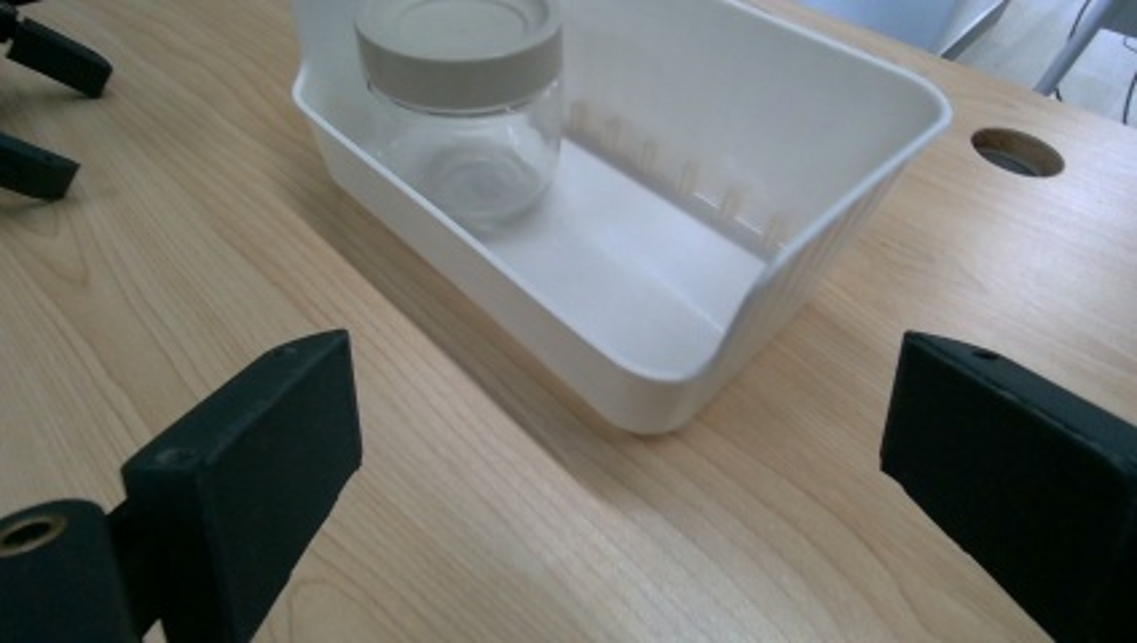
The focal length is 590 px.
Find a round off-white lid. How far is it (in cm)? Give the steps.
Pixel: (459, 54)
Edges: (360, 54), (559, 54)
Apparent span = 559 - 360 = 199 px
Physical span: about 7.2 cm
Depth = focal length * physical span / apparent span = 590 * 7.2 / 199 = 21.3 cm
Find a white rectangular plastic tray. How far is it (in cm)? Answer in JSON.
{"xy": [746, 129], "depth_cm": 25.3}
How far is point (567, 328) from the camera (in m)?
0.177
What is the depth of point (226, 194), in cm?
28.5
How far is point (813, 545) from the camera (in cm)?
18.8
